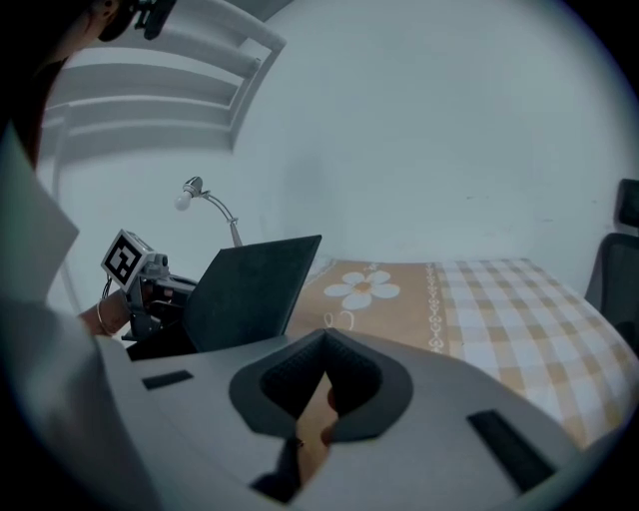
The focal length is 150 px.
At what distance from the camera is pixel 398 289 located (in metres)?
0.303

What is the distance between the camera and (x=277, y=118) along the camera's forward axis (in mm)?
510

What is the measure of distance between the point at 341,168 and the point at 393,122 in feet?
0.708

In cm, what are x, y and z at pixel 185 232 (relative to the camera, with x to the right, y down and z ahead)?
(-66.2, -10.8, 56.4)

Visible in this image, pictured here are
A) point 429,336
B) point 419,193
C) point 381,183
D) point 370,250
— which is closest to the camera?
point 429,336

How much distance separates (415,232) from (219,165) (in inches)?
39.92

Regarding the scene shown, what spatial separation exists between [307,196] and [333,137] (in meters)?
0.235

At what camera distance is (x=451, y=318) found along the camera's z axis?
0.595 ft

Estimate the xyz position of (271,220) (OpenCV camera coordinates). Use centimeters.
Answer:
(-25.7, -16.9, 70.2)

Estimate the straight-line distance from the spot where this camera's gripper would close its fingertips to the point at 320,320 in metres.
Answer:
0.169

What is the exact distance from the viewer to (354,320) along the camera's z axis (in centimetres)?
24.3

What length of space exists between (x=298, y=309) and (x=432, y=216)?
43.3cm

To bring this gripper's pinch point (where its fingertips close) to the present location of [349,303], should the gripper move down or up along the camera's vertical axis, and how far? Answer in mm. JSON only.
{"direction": "down", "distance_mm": 48}

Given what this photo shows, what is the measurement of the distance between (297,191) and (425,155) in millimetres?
464

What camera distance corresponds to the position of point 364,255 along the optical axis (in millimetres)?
511

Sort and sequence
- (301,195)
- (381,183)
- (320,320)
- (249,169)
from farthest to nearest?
(249,169)
(301,195)
(381,183)
(320,320)

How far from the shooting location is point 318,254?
0.616m

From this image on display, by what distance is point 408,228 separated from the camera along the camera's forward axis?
0.410 metres

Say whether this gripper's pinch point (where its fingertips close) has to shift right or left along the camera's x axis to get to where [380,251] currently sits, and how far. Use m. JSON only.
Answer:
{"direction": "right", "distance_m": 0.196}

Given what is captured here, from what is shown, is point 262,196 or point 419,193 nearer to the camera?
point 419,193

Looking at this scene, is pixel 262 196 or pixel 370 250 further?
pixel 262 196

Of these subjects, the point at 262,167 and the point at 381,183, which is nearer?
the point at 381,183

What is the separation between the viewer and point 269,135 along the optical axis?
55.7 cm

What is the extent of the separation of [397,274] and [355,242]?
0.636 ft

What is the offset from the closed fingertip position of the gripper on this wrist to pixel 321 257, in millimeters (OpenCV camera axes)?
(1, -39, 492)

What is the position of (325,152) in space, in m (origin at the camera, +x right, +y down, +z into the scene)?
(0.008, -0.357, 0.464)

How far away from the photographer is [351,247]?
0.527 meters
